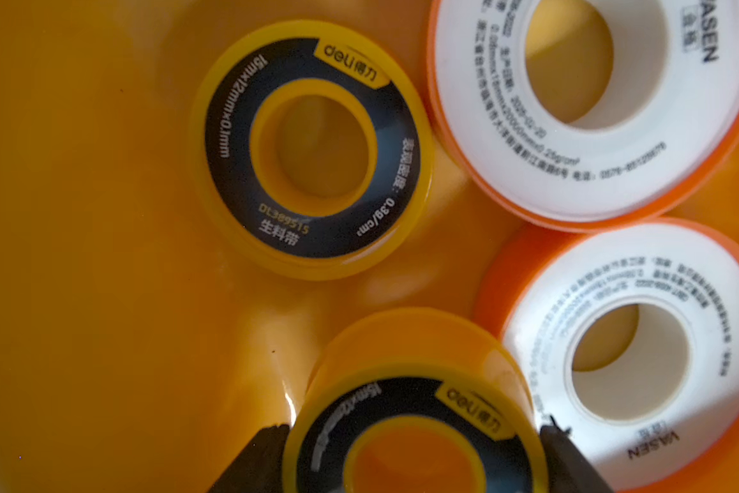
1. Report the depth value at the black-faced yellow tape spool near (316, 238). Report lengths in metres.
0.096m
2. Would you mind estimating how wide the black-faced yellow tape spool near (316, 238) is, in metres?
0.051m
